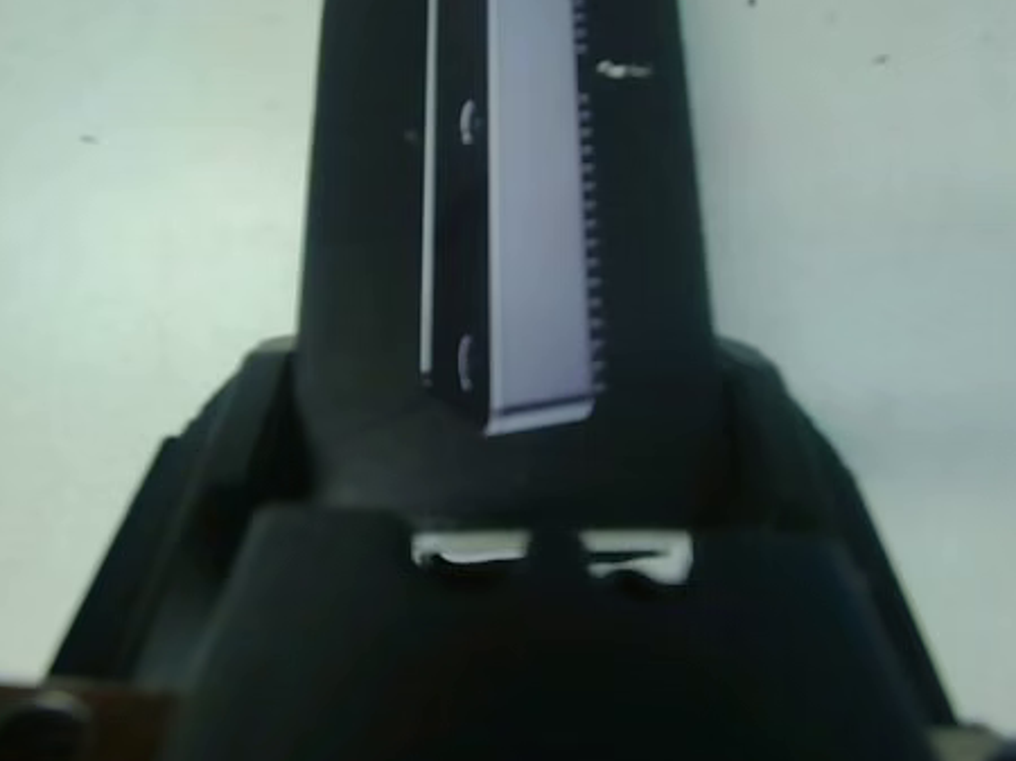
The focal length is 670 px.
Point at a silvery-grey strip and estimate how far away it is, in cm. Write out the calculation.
Position in the image: (531, 195)
Edge pixels: (489, 162), (581, 162)
Apparent span = 581 - 489 = 92 px
Actual span ≈ 1.4 cm
Distance from the camera = focal length × actual span / apparent span = 670 × 1.4 / 92 = 10.2 cm
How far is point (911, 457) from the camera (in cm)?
15.2
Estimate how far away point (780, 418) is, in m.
0.090
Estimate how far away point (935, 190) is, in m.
0.149
